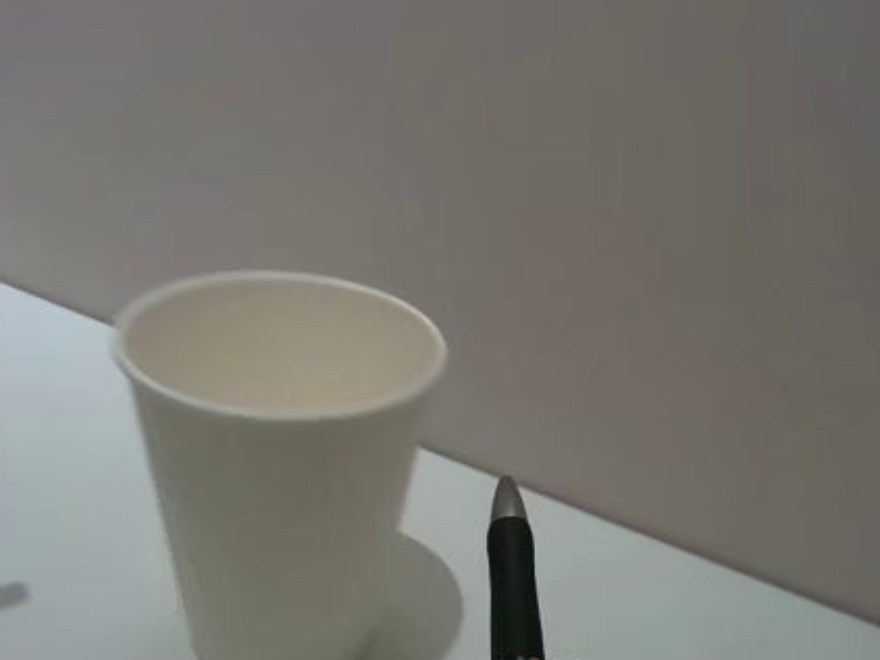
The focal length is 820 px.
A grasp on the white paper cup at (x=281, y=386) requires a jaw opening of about 7.3 cm.
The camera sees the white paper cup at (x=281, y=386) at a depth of 27.7 cm.
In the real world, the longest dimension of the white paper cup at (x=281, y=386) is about 12.9 cm.
